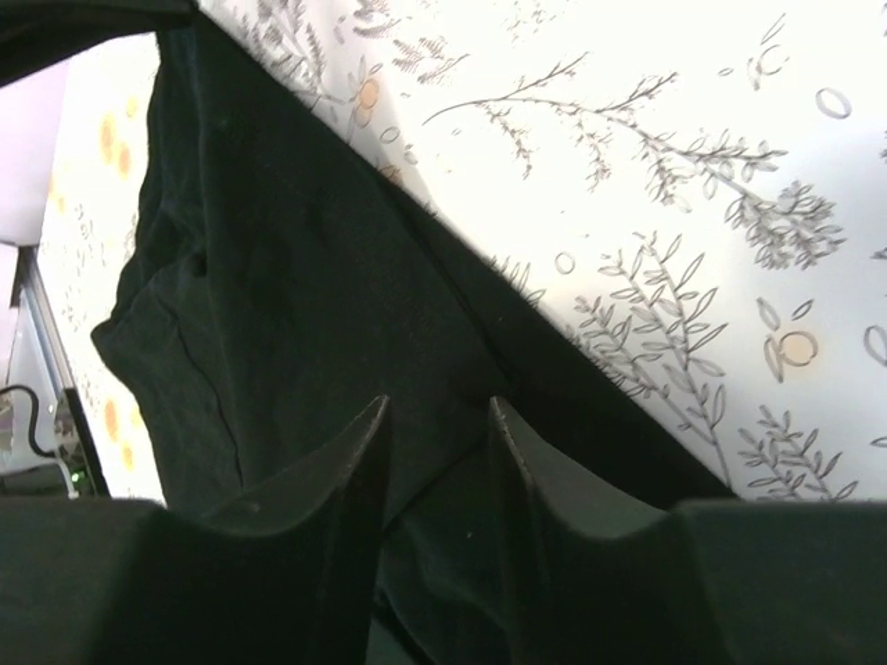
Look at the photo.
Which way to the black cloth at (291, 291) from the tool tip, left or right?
For alignment with the black cloth at (291, 291), the direction of travel is left.
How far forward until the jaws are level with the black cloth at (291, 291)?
The approach-axis offset between the TCP and the black cloth at (291, 291) is 0.065 meters.
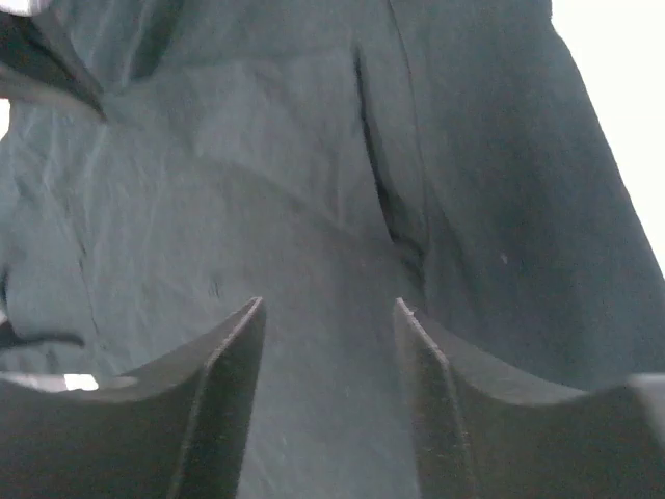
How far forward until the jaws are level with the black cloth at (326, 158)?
The approach-axis offset between the TCP and the black cloth is 0.099 meters.
